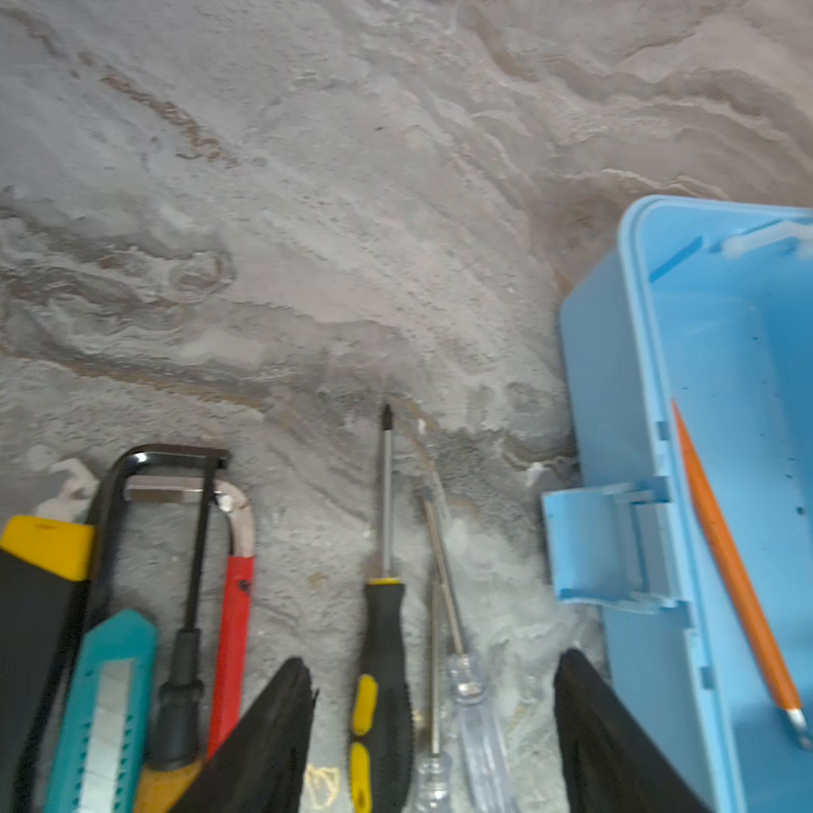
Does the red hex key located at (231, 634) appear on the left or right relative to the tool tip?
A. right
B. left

B

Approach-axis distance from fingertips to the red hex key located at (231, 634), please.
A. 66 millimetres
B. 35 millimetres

A

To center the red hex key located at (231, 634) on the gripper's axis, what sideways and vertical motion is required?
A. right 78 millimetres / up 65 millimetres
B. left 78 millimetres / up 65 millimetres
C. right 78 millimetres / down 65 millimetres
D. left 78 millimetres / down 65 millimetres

D

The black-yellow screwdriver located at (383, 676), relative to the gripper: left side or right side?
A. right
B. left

B

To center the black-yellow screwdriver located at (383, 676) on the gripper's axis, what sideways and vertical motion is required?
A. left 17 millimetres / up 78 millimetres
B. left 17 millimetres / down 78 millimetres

B

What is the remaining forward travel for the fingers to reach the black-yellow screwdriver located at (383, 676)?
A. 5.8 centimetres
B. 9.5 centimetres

A

